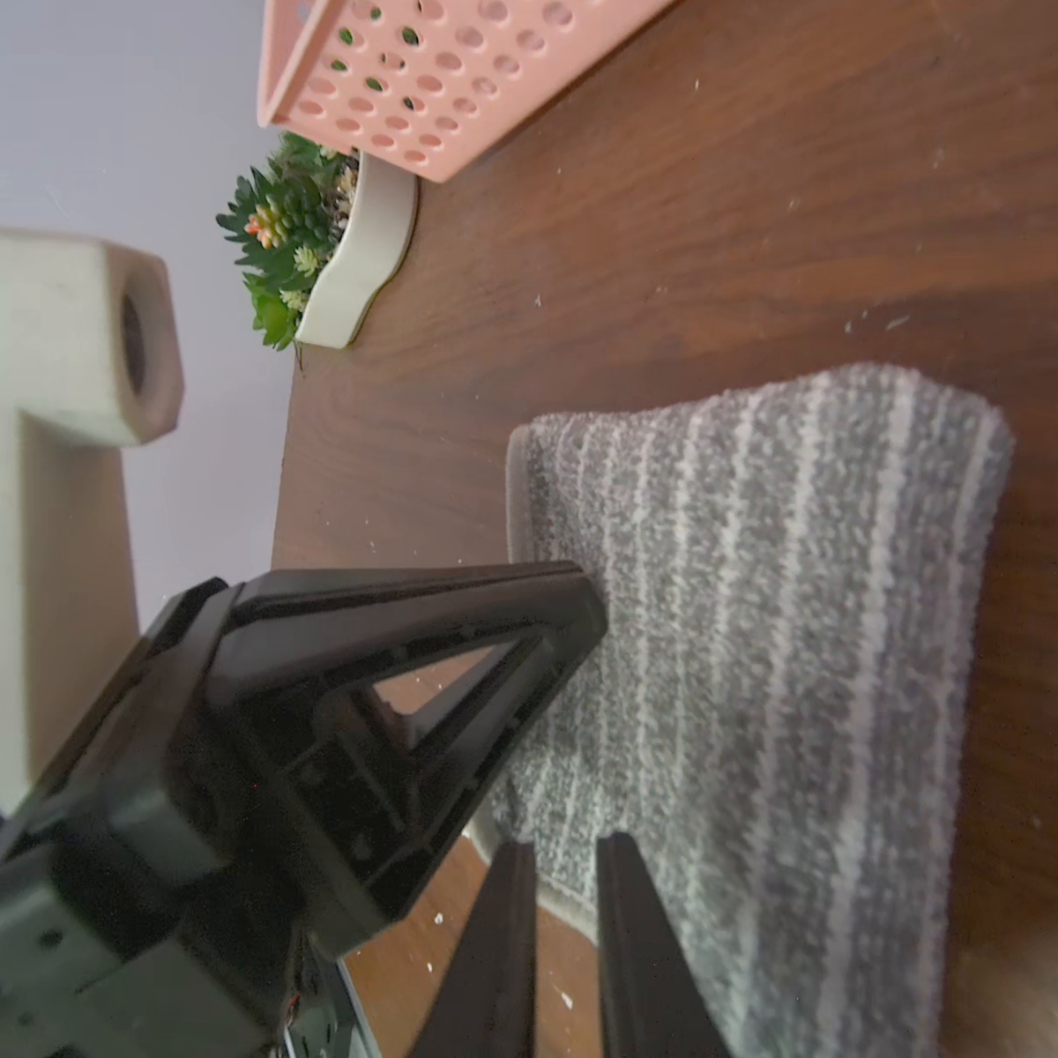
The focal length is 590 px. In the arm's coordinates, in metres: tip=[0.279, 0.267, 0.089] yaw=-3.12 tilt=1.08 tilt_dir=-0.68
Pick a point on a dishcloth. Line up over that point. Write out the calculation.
Dishcloth: at (773, 595)
Where the gripper would land: (717, 823)
Gap right in the picture ≈ 0.018 m
Gap up in the picture ≈ 0.042 m
Picture right, in the arm's axes = (cos(yaw), sin(yaw)) = (cos(-3.12), sin(-3.12)) = (-1.000, -0.022)
Picture up, in the arm's axes = (-sin(yaw), cos(yaw)) = (0.022, -1.000)
Move = gap right × picture right + gap up × picture up = 0.018 × (-1.000, -0.022) + 0.042 × (0.022, -1.000) = (-0.017, -0.042) m
New position = tip + move = (0.279, 0.267) + (-0.017, -0.042) = (0.262, 0.225) m
Distance to move = √((-0.017)² + (-0.042)²) = 0.045 m
Lined up before the move (within 0.02 m)? 0.045 ≥ 0.02, so no
